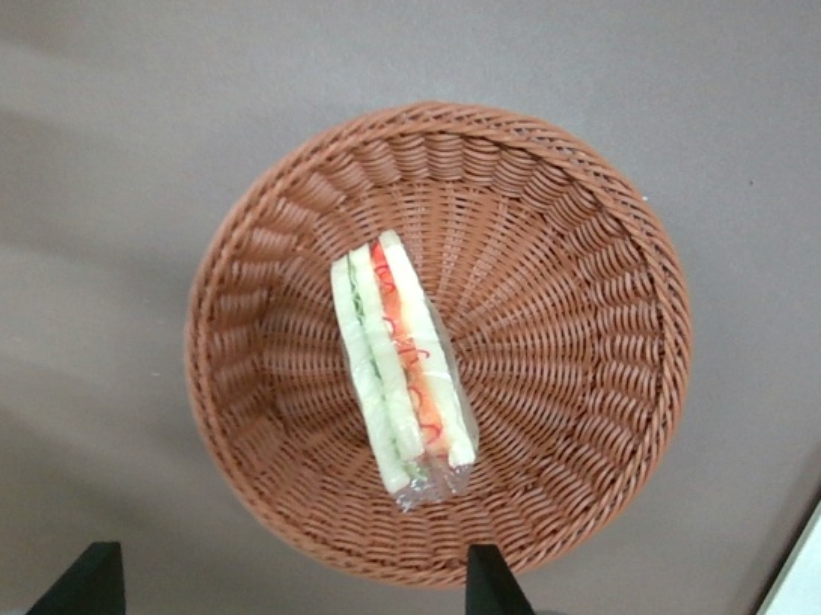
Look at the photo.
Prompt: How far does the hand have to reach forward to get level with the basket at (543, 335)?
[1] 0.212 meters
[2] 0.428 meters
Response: [1]

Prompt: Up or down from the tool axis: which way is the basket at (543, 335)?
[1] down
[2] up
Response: [2]

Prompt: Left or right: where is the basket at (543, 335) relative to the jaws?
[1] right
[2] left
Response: [1]

